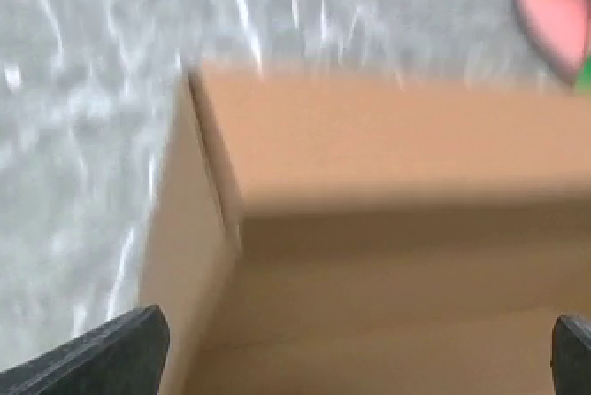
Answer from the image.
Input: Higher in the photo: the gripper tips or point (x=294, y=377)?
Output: the gripper tips
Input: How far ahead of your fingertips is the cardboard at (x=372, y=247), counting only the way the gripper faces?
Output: 11.7 cm
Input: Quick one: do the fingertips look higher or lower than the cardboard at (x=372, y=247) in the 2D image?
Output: lower
